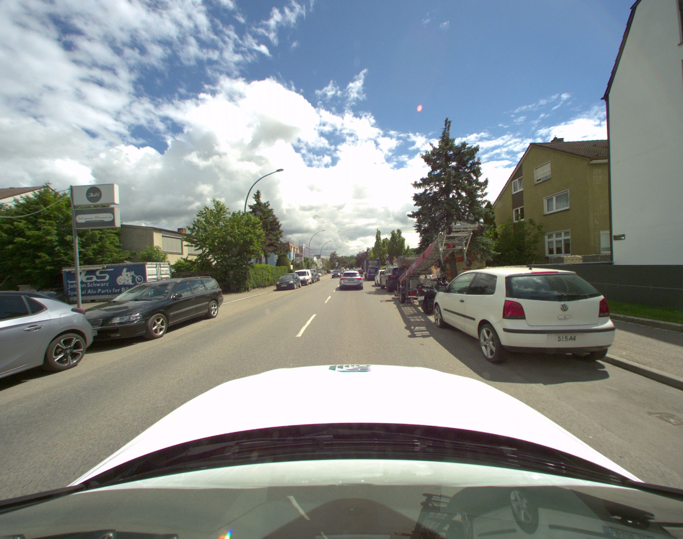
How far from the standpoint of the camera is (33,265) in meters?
18.4

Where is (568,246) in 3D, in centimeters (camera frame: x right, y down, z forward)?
(1591, -148, 1833)

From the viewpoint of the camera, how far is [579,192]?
56.3ft

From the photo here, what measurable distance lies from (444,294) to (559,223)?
1895 cm

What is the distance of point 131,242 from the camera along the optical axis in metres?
23.4

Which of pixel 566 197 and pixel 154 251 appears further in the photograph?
pixel 154 251

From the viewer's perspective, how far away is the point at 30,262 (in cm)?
1880

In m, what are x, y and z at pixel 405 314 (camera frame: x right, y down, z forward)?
(1.97, 1.53, 8.49)

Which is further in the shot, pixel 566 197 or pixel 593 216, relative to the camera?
pixel 566 197

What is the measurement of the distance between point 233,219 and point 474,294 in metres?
21.9

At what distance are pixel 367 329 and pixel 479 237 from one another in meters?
15.1

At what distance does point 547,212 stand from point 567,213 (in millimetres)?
1995

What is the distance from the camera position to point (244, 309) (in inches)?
426

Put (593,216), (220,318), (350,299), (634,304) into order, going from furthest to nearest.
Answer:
(593,216) → (350,299) → (220,318) → (634,304)

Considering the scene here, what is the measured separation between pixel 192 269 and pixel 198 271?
764mm

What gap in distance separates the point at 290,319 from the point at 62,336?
4.88m

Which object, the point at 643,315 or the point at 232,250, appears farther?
the point at 232,250

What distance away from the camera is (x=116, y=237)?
73.4 feet

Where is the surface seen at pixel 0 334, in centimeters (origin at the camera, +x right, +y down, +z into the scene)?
(-489, 92, 361)

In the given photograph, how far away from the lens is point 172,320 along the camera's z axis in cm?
684

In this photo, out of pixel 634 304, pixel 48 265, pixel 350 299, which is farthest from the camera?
pixel 48 265

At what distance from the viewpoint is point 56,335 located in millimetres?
4275

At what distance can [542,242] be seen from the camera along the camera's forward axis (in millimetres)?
20527
